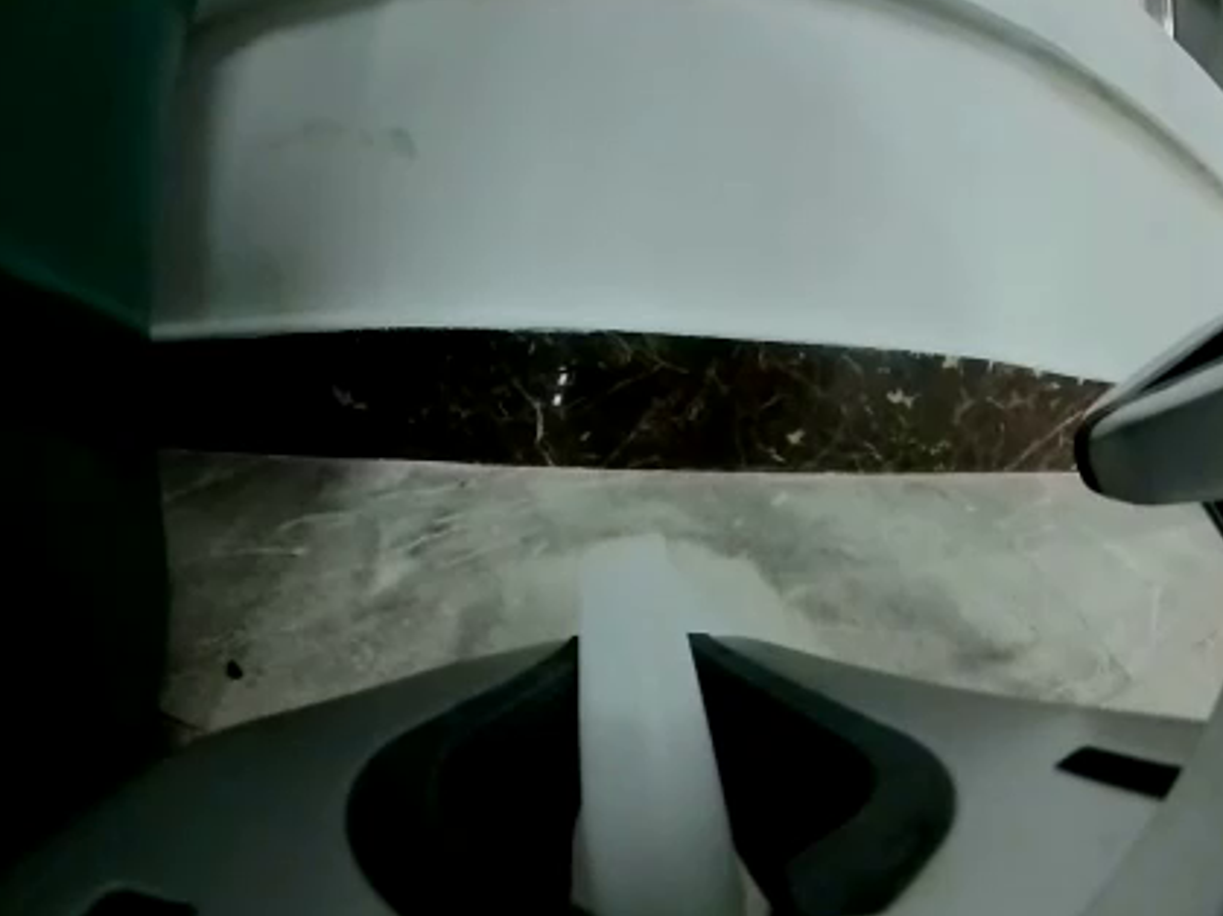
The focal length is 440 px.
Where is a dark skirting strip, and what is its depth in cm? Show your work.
Position in the image: (661, 401)
Opposite edges: (629, 469), (632, 337)
Span in the image = sqrt((632 - 629)^2 + (469 - 337)^2) = 132 px
Actual span: about 8.7 cm
Depth = focal length * actual span / span in the image = 440 * 8.7 / 132 = 29.0 cm
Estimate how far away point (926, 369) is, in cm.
27.1
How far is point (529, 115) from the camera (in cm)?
21.3
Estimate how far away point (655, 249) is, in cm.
24.6
